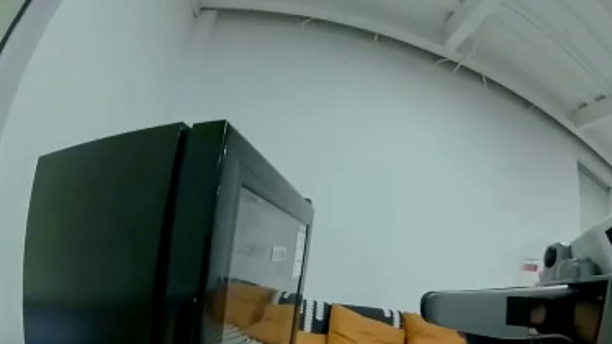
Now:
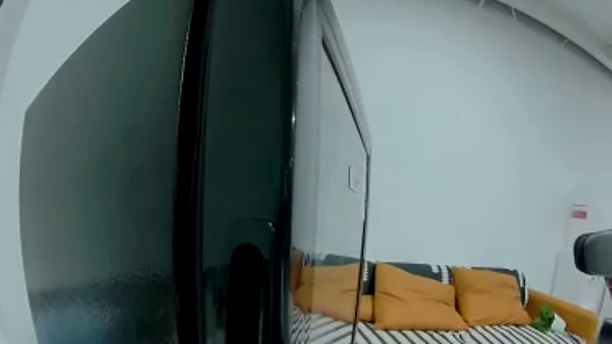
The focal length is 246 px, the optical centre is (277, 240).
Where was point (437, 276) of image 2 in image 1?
[389, 320]
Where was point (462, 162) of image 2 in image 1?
[419, 217]
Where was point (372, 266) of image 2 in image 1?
[328, 306]
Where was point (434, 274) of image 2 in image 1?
[386, 318]
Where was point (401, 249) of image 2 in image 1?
[357, 293]
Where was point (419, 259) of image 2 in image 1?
[373, 303]
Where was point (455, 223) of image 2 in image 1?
[409, 272]
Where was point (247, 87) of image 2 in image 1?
[192, 236]
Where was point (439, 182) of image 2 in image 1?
[396, 233]
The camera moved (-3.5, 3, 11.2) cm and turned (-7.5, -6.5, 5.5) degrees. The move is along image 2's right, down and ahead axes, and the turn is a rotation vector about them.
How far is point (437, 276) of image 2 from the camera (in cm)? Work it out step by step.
Same point in image 1: (389, 320)
Lens distortion: too large to triangulate
Depth by eye ≈ 133.8 cm
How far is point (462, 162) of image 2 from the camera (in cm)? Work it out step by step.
Same point in image 1: (419, 217)
Lens distortion: too large to triangulate
Depth by eye ≈ 135.4 cm
